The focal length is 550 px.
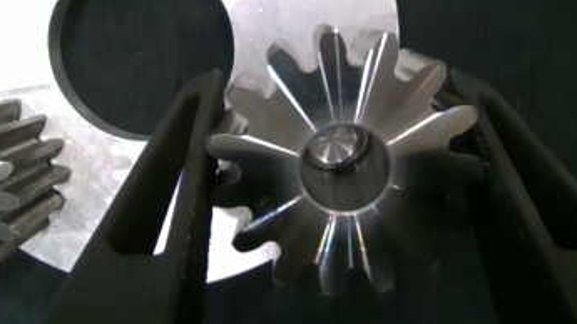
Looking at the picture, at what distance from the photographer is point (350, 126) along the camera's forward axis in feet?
0.312

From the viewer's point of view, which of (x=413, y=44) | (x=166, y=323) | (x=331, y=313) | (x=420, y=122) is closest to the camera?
(x=166, y=323)

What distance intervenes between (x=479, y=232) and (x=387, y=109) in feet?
0.099

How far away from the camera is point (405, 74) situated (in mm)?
98

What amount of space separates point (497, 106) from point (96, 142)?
10.5cm

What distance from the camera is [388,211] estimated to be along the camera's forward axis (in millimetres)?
95

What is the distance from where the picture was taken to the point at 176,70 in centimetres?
15.2

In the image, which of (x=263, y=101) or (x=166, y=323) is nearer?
(x=166, y=323)

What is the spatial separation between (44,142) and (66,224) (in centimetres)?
2.6

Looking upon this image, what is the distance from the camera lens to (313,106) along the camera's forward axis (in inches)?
3.77

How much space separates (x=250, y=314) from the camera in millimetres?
169

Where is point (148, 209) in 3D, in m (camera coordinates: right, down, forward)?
(-0.023, 0.008, 0.089)

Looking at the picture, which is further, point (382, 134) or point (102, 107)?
point (102, 107)

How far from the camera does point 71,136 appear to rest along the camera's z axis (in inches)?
5.97

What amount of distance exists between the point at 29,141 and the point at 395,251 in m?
0.102

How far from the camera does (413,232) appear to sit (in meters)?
0.095

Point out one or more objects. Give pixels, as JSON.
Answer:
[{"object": "larger gear", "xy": [335, 162]}]

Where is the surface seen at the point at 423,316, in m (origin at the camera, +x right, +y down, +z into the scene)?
(0.040, 0.046, 0.167)
